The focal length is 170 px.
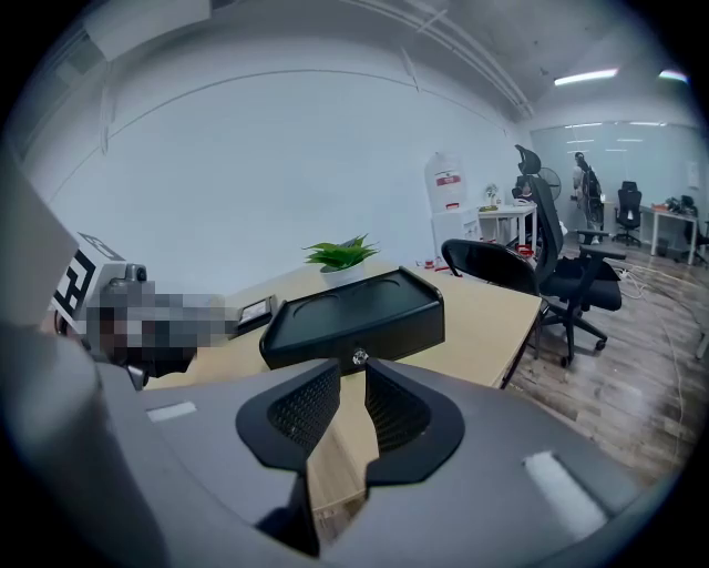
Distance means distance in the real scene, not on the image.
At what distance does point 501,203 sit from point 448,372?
275.1 centimetres

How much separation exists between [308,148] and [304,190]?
10.88 inches

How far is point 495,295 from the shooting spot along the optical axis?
10.43 inches

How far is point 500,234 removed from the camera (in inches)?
77.16

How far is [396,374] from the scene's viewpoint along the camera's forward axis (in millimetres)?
78

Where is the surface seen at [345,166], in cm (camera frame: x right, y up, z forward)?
(-6.8, 72.3, 96.3)

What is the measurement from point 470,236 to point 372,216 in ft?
2.689

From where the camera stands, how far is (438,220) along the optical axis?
129.0cm

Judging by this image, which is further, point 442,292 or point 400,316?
point 442,292

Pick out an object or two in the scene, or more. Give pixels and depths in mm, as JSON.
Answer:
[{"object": "small silver knob", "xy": [360, 356], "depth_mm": 200}]

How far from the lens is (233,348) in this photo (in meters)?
0.324

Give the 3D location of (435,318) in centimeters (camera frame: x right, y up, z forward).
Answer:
(10.5, -5.2, 20.3)

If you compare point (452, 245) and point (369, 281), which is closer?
point (369, 281)

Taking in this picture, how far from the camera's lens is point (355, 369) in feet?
0.689

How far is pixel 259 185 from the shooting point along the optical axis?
2.594 feet

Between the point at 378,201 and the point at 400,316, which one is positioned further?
the point at 378,201

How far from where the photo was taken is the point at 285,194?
33.88 inches

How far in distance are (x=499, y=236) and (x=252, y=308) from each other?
2.907 meters
